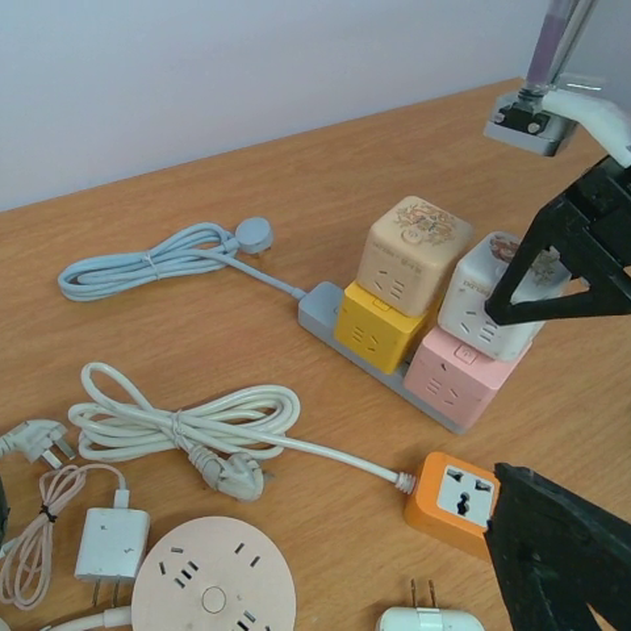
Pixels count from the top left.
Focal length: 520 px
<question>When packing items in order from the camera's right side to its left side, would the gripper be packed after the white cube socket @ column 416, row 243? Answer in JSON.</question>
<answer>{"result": "yes"}</answer>
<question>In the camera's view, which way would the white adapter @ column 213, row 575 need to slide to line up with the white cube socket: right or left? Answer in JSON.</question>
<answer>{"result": "right"}</answer>
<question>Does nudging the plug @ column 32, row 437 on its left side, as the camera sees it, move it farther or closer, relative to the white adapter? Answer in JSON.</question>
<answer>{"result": "closer"}</answer>
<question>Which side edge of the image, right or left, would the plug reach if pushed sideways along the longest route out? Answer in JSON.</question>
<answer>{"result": "right"}</answer>
